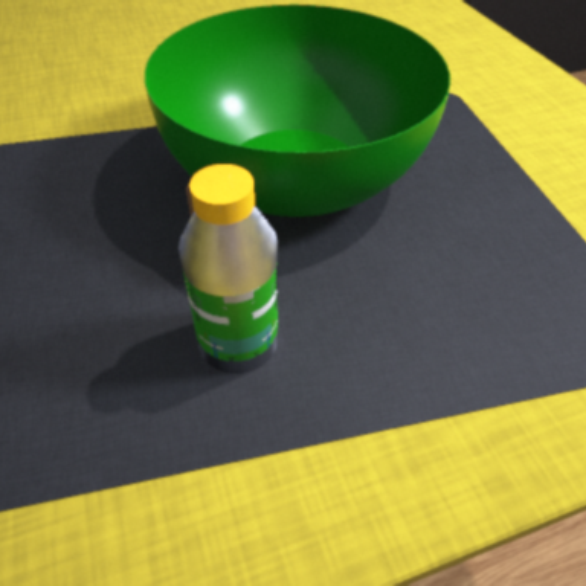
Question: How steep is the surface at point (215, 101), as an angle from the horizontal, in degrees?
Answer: 53

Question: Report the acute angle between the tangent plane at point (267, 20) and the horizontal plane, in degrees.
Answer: 87

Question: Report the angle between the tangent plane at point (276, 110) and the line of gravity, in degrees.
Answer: 50

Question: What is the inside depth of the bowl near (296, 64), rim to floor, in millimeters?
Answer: 95

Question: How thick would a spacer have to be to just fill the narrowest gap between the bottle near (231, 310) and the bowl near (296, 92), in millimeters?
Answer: 51

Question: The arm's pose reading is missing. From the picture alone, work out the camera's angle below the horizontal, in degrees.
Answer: 50

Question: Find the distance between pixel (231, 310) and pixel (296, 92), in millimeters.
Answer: 309

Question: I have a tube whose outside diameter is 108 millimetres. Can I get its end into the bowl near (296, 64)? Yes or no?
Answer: Yes

